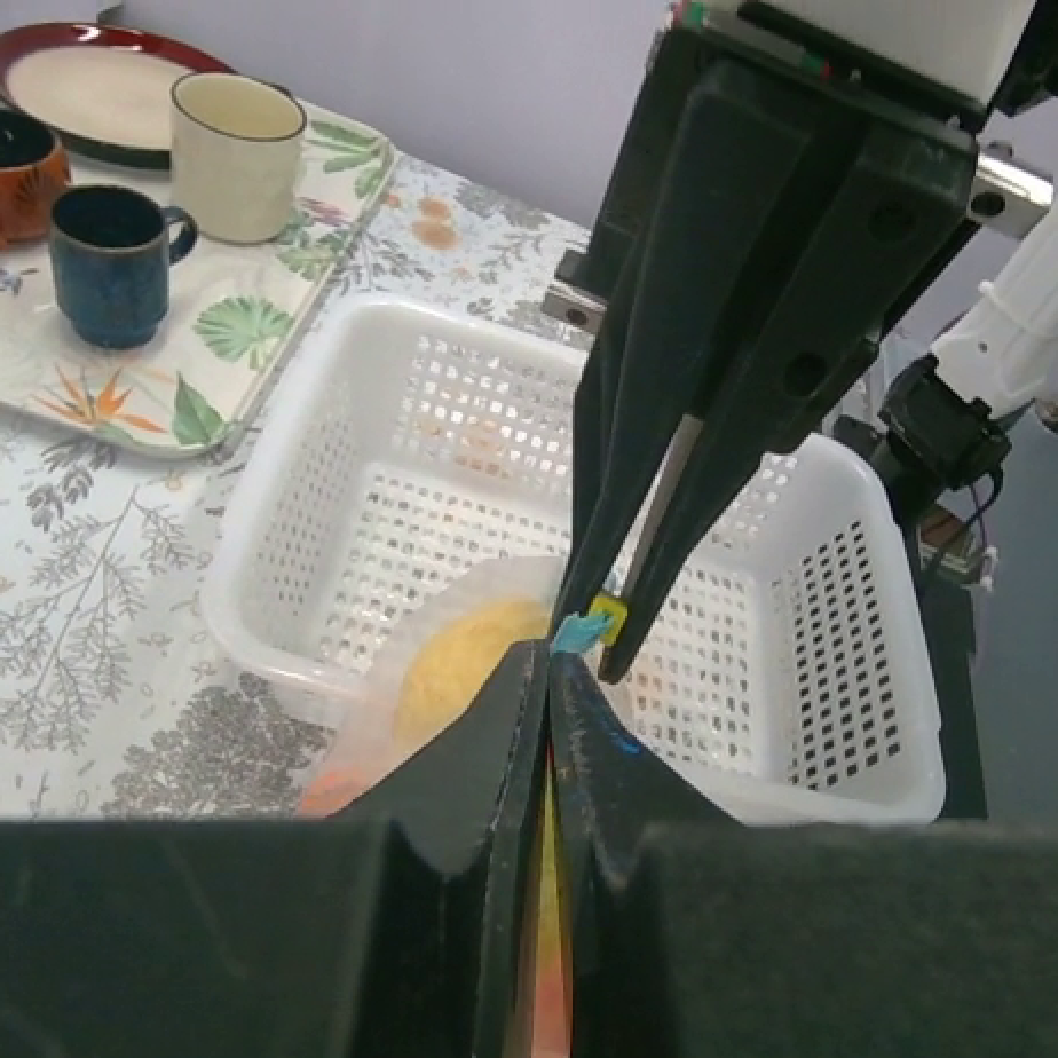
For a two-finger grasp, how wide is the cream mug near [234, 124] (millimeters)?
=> 84 mm
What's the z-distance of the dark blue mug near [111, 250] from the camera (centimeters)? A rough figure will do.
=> 50 cm
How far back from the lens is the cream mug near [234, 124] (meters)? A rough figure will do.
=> 0.63 m
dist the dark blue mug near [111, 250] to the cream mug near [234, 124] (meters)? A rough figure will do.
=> 0.19 m
